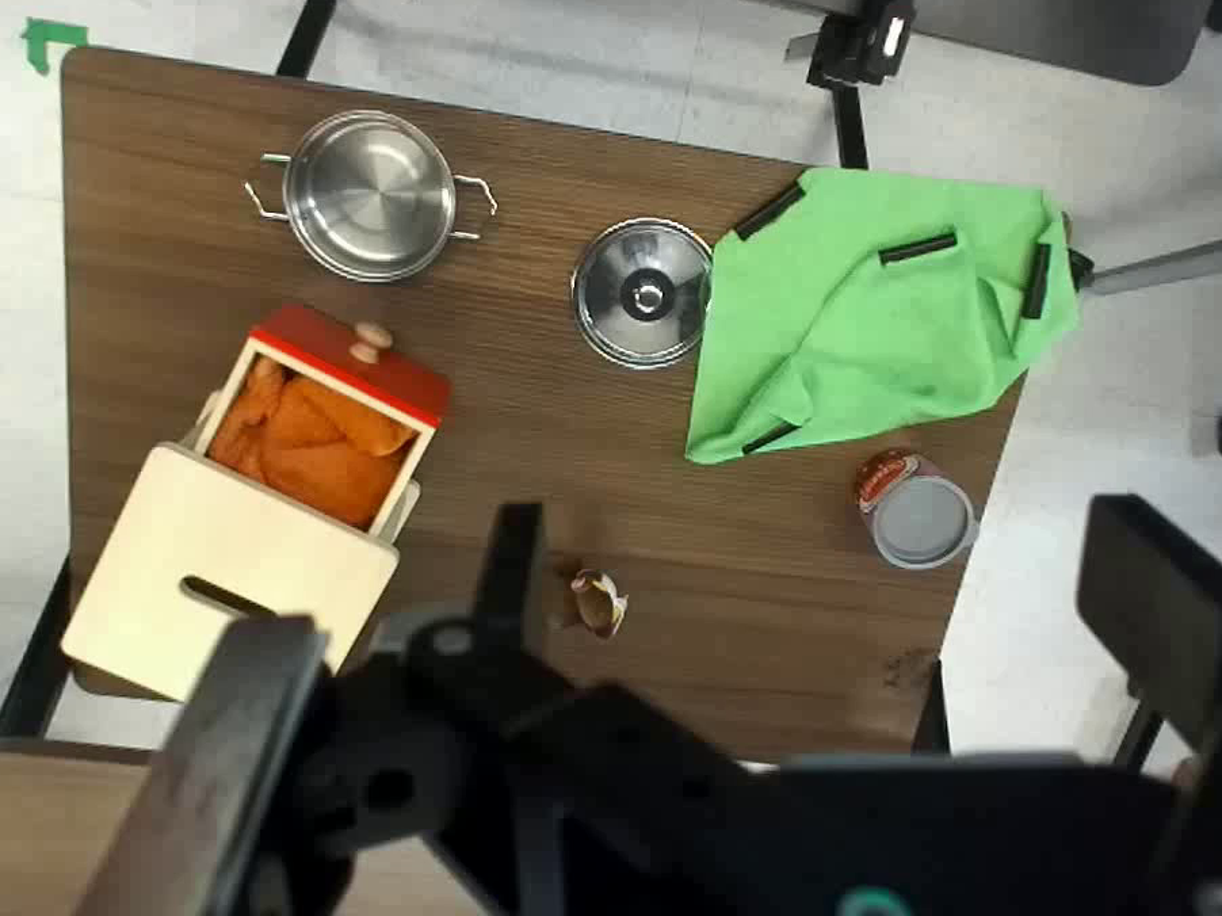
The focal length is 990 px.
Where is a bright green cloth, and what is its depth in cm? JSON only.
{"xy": [858, 348], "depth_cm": 63.1}
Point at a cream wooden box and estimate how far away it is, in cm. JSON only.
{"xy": [220, 552], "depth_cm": 57.6}
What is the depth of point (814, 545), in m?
0.709
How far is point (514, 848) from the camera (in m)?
0.107
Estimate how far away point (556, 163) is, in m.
0.615
